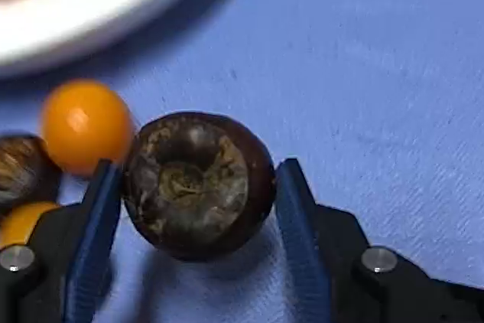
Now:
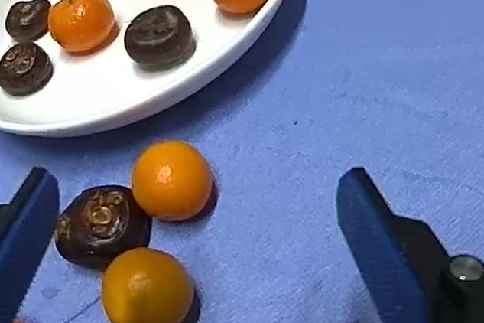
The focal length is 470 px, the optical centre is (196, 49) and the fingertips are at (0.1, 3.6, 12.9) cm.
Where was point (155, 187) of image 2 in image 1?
[67, 133]
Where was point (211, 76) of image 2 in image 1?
[140, 18]
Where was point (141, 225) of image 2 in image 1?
[51, 179]
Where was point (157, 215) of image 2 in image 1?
[68, 168]
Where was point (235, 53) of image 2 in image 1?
out of view
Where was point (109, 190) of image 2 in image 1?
[19, 138]
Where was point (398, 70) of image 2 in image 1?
[353, 23]
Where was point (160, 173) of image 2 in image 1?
[73, 118]
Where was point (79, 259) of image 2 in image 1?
out of view
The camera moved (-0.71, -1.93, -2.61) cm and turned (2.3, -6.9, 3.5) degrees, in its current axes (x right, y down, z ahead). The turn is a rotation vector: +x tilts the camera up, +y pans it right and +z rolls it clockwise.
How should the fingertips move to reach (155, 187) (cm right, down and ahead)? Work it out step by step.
In image 1: (67, 133)
Lens distortion: small
Corrected for the turn = (67, 133) rotated by (-2.3, 6.9, -3.5) degrees = (131, 156)
Disparity in y = 156 - 187 = -31 px
Pixels from centre = 156 - 49 = 107 px
Depth = (focal length * move down - pixels from centre * move ahead) / disparity = (470 * (-1.93) - 107 * (-2.61)) / (-31) = (-907.1 - (-279.27)) / (-31) = -627.83 / (-31) = 20.3 cm
Right of the camera ≈ -1.8 cm
Down from the camera ≈ 6.2 cm
From the fingertips = (right, down, depth) - fingertips = (-1.8, 6.2, 20.3) - (0.1, 3.6, 12.9) = (-1.9, 2.6, 7.4) cm
Is that point where the fingertips would close? no
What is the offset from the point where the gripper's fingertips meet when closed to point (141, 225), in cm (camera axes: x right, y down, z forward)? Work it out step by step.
In image 1: (51, 179)
Lens distortion: too large to triangulate
Depth ≈ 20.1 cm
Right of the camera ≈ -2.5 cm
Down from the camera ≈ 8.0 cm
From the fingertips = (right, down, depth) - fingertips = (-2.5, 8.0, 20.1) - (0.1, 3.6, 12.9) = (-2.6, 4.4, 7.2) cm
Is that point where the fingertips would close? no
